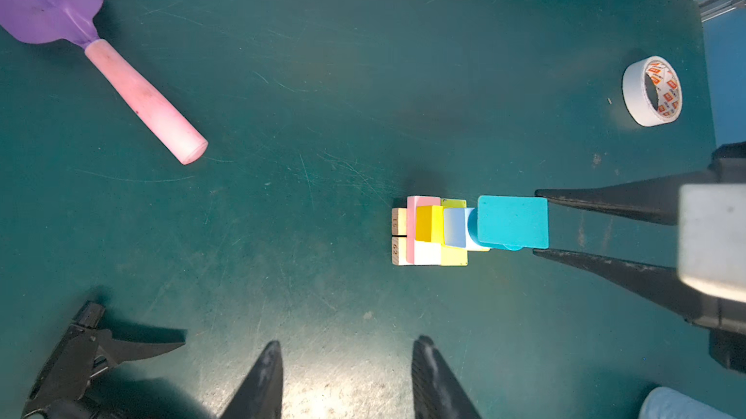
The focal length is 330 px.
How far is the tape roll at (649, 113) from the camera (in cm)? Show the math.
Real size ~ 9.0 cm
Edges: (641, 60), (662, 123)
Size in pixels = sqrt((662 - 641)**2 + (123 - 60)**2) = 66 px
Distance from the camera = focal length * real size / size in pixels = 330 * 9.0 / 66 = 45.0 cm
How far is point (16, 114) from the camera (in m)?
0.239
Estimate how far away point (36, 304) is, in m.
0.230
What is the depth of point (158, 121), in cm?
24.7
